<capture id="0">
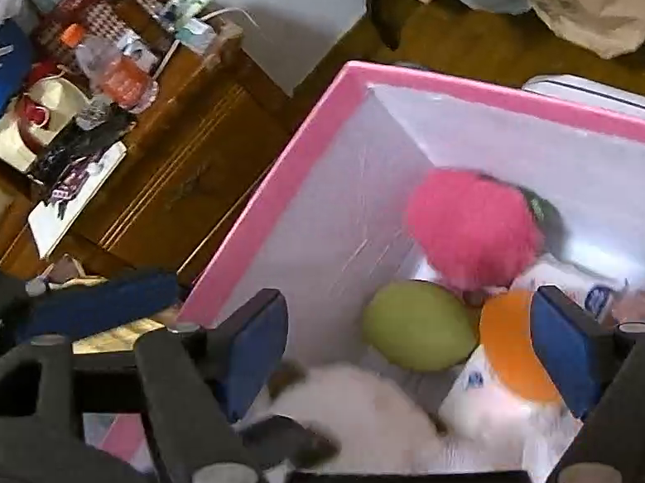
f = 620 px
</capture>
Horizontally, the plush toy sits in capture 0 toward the right.
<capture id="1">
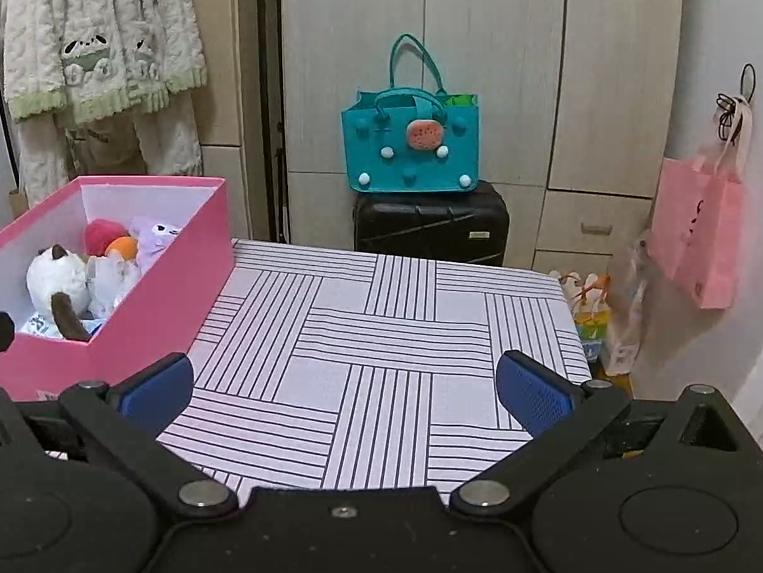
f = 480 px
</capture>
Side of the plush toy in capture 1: left.
